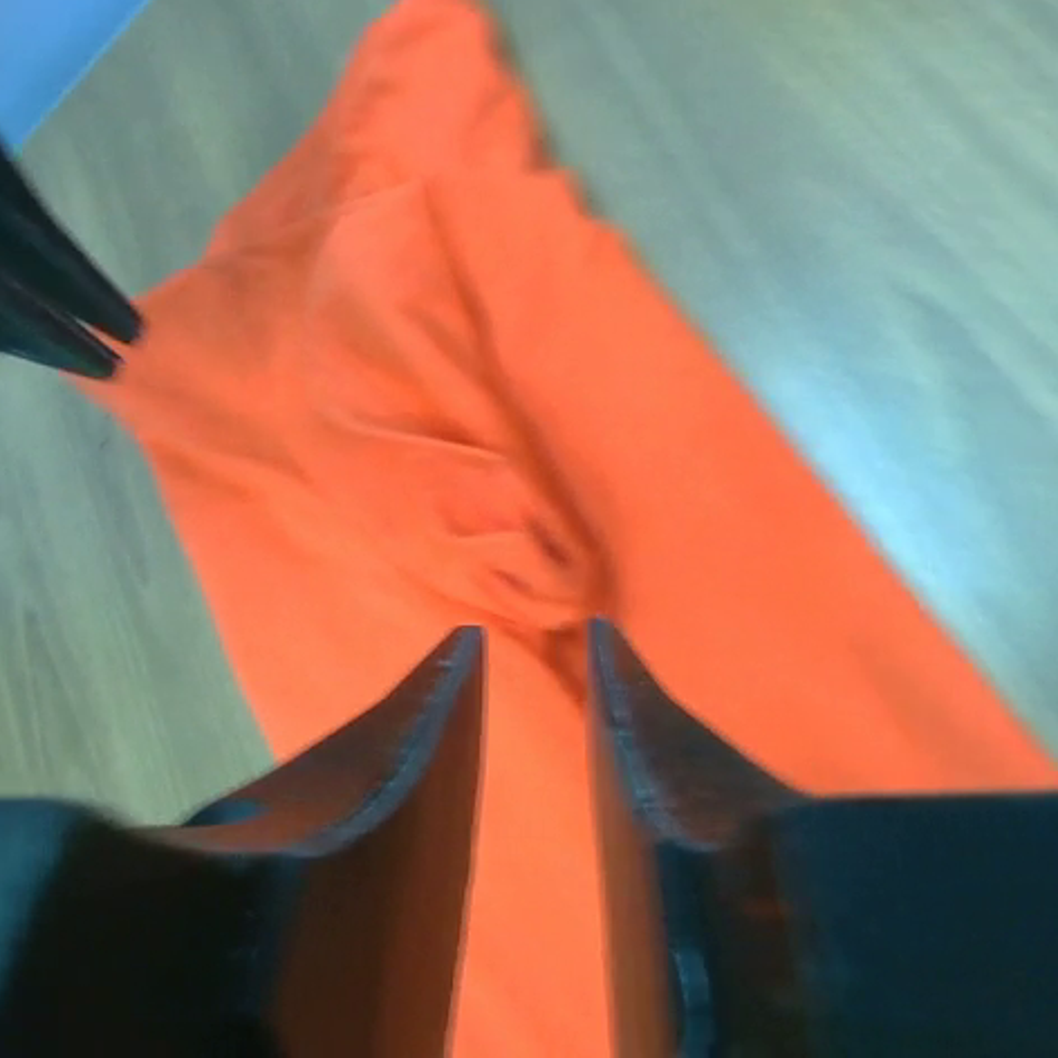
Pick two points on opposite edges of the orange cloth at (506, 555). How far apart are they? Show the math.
Real span ≈ 19.3 cm
Edges: (268, 737), (734, 384)
Span in the image = √((734 − 268)² + (737 − 384)²) = 585 px
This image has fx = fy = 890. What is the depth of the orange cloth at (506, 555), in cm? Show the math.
Depth = focal length × real span / span in the image = 890 × 19.3 / 585 = 29.4 cm
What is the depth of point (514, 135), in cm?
29.7
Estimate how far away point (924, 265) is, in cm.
23.9
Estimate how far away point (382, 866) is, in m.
0.07
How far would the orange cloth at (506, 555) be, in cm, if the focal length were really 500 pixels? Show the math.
Depth = focal length × real span / span in the image = 500 × 19.3 / 585 = 16.5 cm
